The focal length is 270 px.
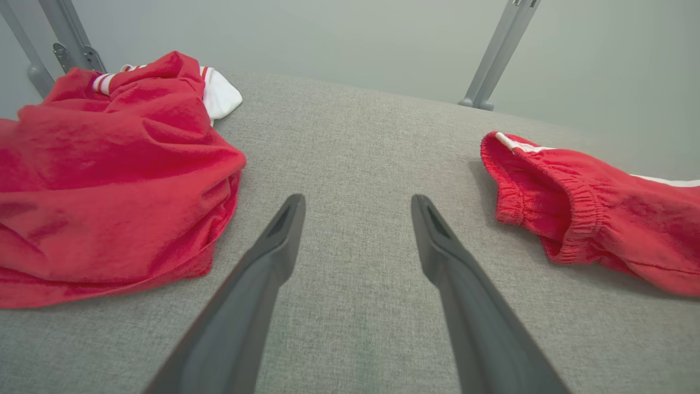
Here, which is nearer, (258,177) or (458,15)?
(258,177)

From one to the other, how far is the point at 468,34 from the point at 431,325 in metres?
0.625

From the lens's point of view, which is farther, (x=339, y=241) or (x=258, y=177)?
(x=258, y=177)

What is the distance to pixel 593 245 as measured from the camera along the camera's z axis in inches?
7.31

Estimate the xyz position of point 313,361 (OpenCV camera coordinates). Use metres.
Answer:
(-0.019, 0.090, 0.138)

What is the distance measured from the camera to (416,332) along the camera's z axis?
0.500 feet

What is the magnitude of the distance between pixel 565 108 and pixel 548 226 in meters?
0.694

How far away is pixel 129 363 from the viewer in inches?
4.96

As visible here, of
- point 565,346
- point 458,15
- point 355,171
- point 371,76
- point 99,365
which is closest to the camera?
point 99,365

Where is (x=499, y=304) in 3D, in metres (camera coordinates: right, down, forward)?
(0.036, 0.028, 0.064)

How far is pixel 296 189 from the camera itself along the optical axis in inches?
8.24

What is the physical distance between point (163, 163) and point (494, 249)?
23.0 cm

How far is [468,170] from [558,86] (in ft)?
2.021

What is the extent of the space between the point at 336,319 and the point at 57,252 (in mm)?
146

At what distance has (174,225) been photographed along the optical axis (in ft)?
0.468

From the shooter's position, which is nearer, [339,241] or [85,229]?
[85,229]

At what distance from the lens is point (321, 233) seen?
18.6cm

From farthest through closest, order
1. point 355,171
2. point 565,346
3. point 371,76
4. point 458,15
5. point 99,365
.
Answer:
point 371,76, point 458,15, point 355,171, point 565,346, point 99,365

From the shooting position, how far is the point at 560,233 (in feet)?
0.629

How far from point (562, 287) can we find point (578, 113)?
750 millimetres

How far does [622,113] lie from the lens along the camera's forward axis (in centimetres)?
69.4

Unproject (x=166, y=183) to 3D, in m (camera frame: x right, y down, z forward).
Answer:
(-0.103, -0.003, 0.148)

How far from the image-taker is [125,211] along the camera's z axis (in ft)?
0.436
